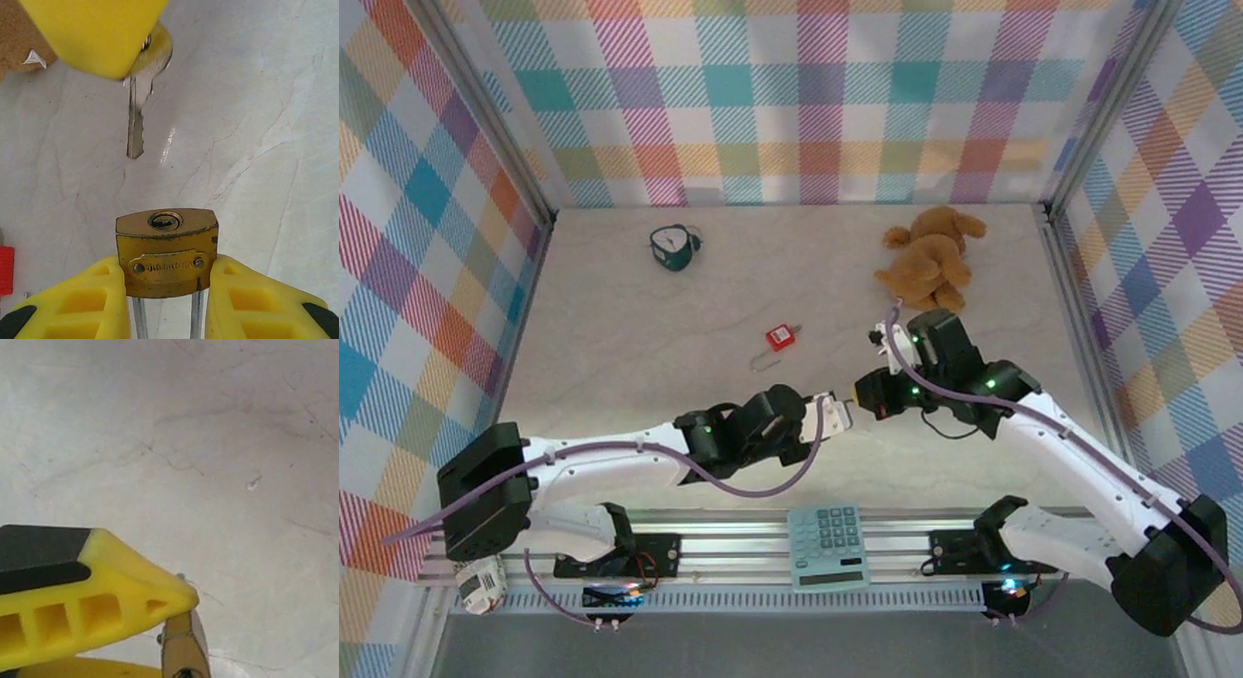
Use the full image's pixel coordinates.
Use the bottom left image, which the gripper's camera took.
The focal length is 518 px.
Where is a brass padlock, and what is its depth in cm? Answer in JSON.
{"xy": [186, 668], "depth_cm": 13.8}
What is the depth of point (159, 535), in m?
0.335
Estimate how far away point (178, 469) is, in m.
0.336
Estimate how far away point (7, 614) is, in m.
0.123
